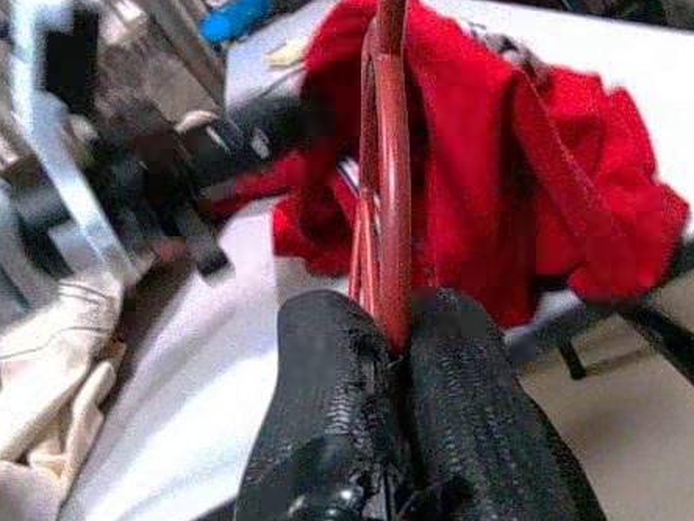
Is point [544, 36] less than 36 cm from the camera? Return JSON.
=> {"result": false}
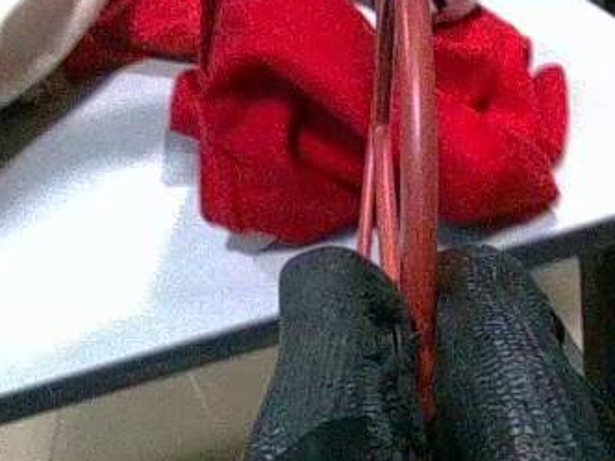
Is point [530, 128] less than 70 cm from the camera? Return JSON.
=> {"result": true}
